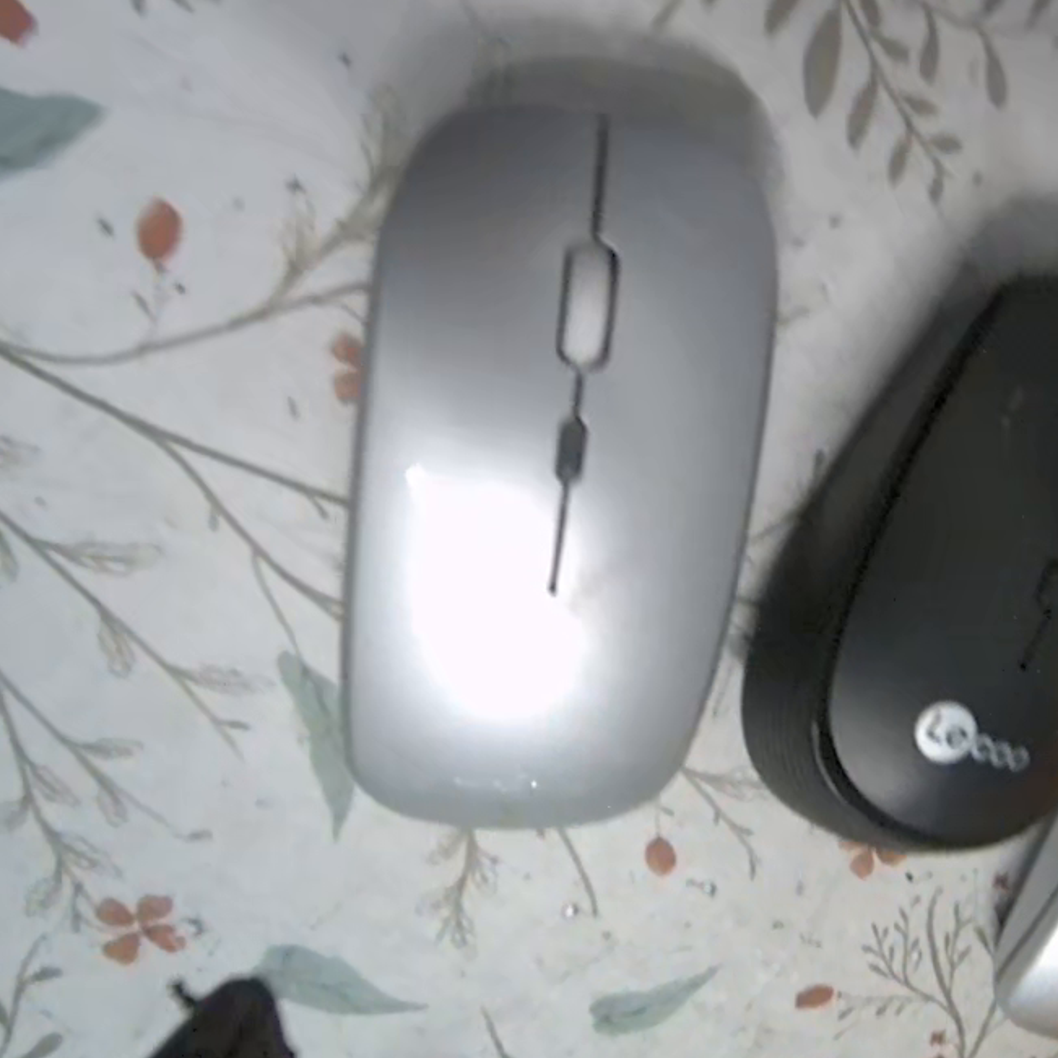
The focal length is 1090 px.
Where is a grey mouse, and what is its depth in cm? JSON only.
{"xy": [572, 260], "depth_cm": 14.2}
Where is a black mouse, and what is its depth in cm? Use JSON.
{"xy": [962, 620], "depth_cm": 16.2}
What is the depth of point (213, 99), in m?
0.15
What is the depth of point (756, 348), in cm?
15.2
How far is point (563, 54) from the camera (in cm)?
15.3
